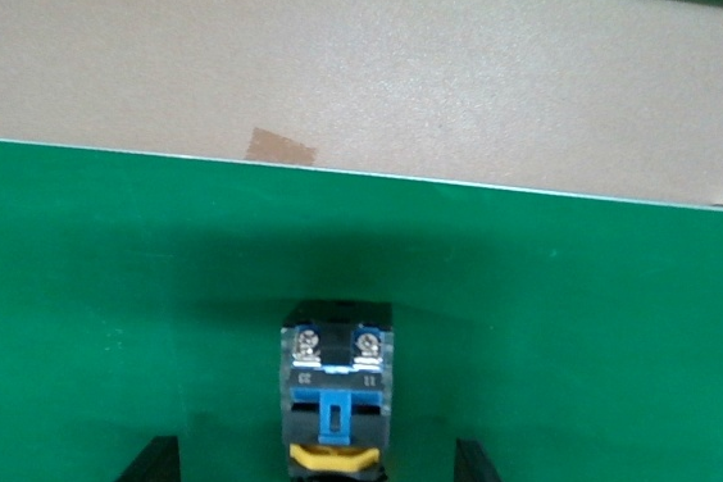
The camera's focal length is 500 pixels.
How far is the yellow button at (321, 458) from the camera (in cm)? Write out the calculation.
True size: about 2.5 cm
Opposite edges: (289, 457), (379, 461)
Size in pixels = sqrt((379 - 289)^2 + (461 - 457)^2) = 90 px
Depth = focal length * true size / size in pixels = 500 * 2.5 / 90 = 13.9 cm
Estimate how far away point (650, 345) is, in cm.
15.4
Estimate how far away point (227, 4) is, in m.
0.21
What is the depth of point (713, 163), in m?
0.21
